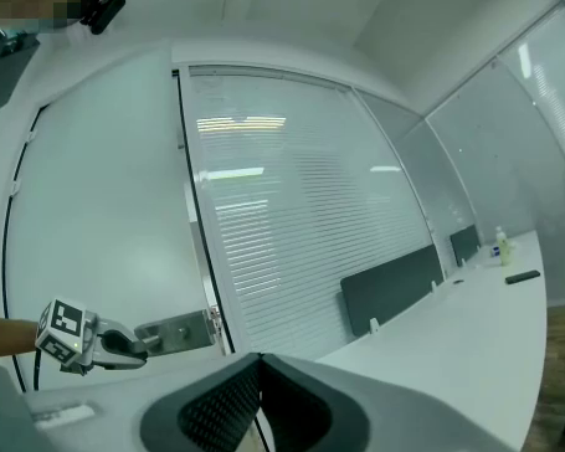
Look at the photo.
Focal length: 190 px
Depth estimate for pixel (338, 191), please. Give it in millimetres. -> 858 mm.
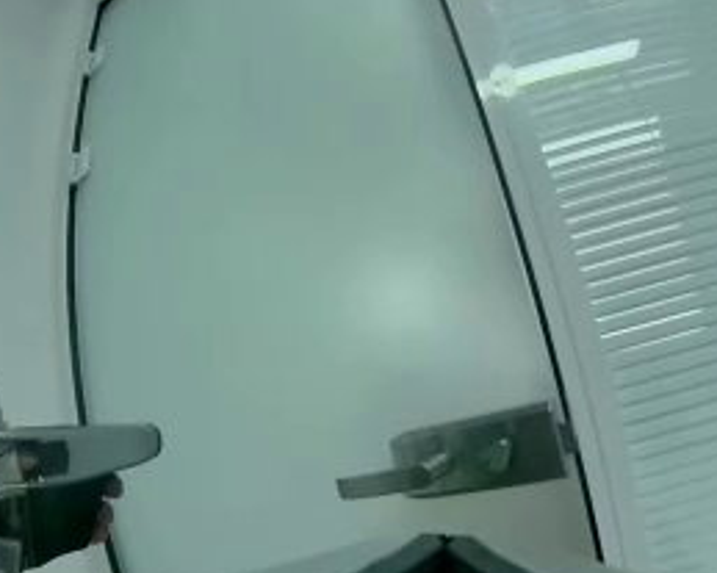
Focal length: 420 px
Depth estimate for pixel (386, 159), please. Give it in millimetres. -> 566 mm.
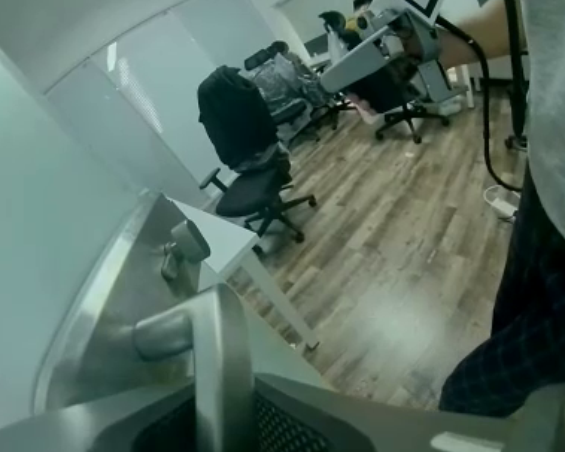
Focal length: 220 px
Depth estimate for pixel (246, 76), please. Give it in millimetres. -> 2566 mm.
